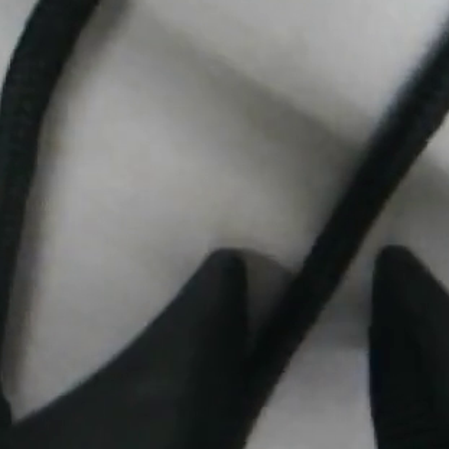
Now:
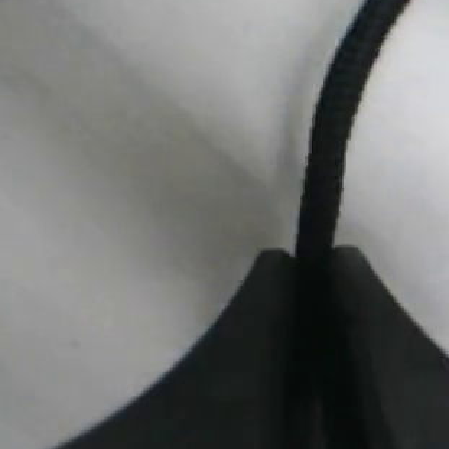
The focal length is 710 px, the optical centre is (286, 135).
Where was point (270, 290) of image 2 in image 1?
on the gripper
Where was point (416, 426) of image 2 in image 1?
on the gripper
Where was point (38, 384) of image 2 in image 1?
out of view
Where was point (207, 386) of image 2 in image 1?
on the gripper
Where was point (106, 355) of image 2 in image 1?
out of view
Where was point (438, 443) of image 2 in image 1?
on the gripper
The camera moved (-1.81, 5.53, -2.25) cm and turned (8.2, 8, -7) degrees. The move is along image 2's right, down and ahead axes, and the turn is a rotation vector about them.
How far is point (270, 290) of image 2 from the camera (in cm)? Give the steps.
Match in image 1: it moves with the camera, so can't triangulate
Depth by eye ≈ 9.9 cm
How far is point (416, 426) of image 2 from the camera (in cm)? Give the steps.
Match in image 1: it moves with the camera, so can't triangulate
Depth by eye ≈ 6.5 cm
